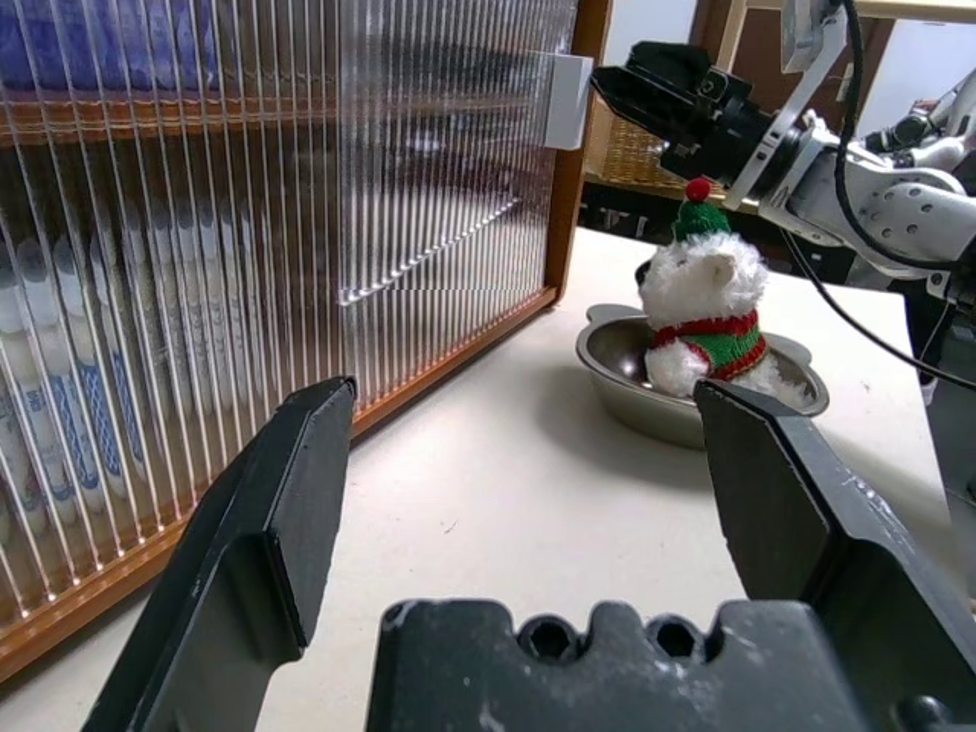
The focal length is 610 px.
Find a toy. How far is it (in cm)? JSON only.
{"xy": [703, 282], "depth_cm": 33.8}
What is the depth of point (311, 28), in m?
0.223
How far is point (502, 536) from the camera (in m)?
0.262
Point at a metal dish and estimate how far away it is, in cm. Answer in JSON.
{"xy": [612, 346], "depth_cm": 38.7}
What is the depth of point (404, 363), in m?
0.343
